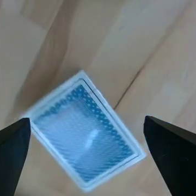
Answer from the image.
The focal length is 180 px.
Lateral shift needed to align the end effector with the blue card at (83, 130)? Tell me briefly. From here, 0.3 cm to the left.
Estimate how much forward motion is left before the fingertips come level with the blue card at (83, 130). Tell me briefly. Something like 3.5 cm.
